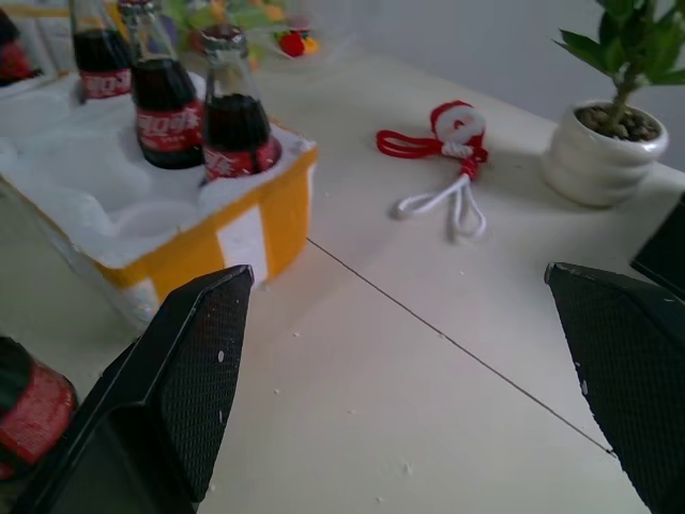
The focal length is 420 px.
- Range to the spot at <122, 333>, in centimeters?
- 30.8 cm
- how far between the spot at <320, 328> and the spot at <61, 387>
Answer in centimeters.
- 16.8 cm
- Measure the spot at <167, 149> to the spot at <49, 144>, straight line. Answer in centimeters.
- 8.5 cm
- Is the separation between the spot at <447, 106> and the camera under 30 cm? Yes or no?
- No
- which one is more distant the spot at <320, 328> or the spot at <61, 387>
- The spot at <320, 328>
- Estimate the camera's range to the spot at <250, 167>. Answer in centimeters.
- 29.2 cm
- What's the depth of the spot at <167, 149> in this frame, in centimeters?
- 32.9 cm
